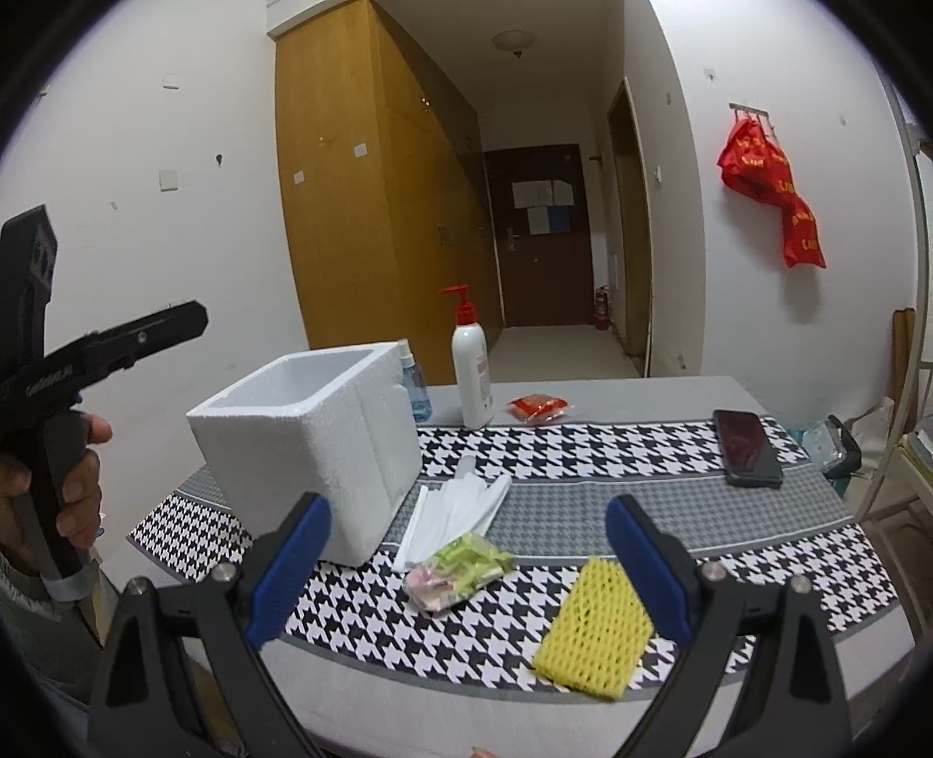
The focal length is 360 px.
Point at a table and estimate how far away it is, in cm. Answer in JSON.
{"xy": [613, 390], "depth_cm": 56.0}
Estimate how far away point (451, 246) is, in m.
2.22
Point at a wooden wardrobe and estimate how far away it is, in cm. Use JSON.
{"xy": [373, 193], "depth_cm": 134.2}
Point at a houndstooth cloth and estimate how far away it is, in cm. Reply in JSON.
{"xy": [613, 442], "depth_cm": 42.8}
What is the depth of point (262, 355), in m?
1.42
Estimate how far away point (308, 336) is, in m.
1.73
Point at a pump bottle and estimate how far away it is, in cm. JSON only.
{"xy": [472, 373], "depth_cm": 47.7}
